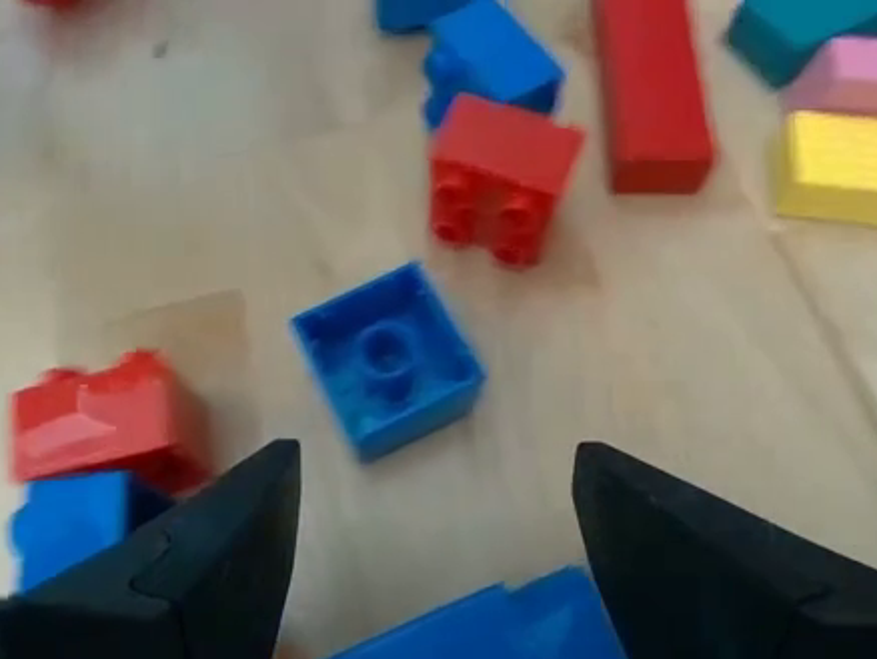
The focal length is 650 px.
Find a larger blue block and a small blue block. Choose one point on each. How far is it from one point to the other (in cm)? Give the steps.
Larger blue block: at (467, 651), depth ~ 10.8 cm
Small blue block: at (387, 361), depth ~ 14.3 cm
Difference in the image plane ~ 5.0 cm
Depth difference = 14.3 - 10.8 = 3.5 cm
Total distance = sqrt(difference in the image plane**2 + depth difference**2) = sqrt(5.0**2 + 3.5**2) = 6.1 cm
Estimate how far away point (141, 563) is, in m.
0.066
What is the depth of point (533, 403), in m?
0.156
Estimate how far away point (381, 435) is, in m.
0.137
